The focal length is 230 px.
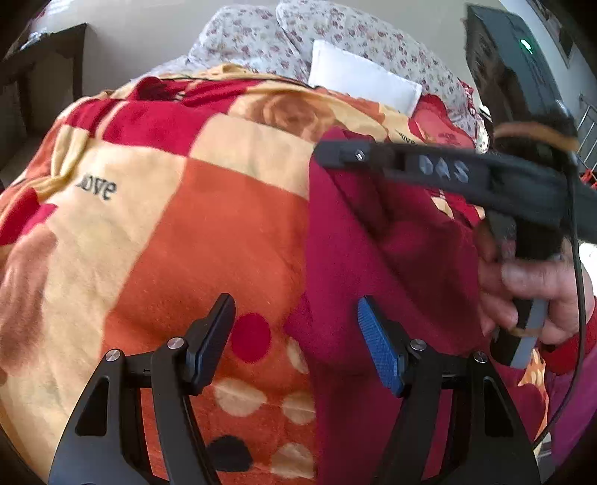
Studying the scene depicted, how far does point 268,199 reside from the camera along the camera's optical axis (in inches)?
7.09

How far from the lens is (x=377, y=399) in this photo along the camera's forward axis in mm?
116

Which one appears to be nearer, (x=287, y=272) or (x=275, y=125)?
(x=287, y=272)

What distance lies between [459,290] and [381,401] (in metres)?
0.108

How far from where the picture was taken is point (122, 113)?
0.166 metres

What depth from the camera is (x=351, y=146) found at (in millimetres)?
122

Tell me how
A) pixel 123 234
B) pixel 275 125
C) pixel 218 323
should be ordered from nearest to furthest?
pixel 218 323, pixel 123 234, pixel 275 125

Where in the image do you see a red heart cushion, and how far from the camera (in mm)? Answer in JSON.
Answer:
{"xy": [444, 123], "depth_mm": 679}

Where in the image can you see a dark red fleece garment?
(392, 261)

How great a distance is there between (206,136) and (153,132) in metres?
0.058

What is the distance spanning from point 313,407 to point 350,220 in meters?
0.124

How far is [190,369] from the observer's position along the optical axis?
0.205ft

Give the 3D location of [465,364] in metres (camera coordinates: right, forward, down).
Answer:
(0.066, 0.061, 0.046)

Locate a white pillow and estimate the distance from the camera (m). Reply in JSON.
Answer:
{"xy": [358, 82], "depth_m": 0.556}

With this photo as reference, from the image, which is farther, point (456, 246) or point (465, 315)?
point (456, 246)

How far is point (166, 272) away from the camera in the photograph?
134 millimetres

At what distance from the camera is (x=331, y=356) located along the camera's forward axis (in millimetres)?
125

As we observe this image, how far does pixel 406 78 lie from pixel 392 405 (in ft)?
3.137

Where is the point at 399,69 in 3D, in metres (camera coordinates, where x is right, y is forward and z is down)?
(0.385, 0.600, -0.647)

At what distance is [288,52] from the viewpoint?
558 mm
